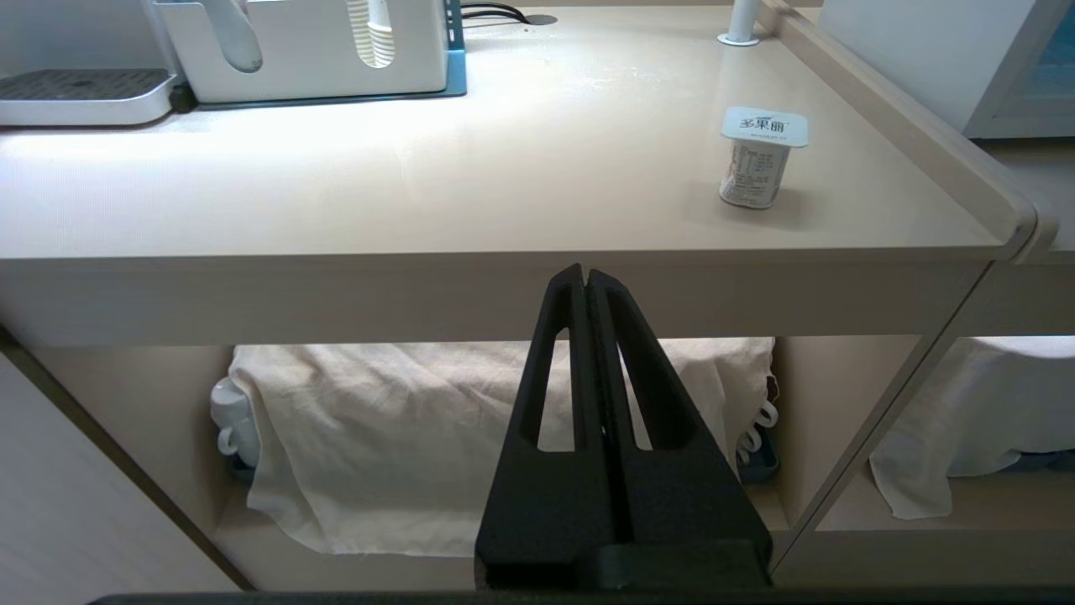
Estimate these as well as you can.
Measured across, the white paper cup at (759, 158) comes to 0.041 meters.
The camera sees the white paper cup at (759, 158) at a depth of 0.414 meters.
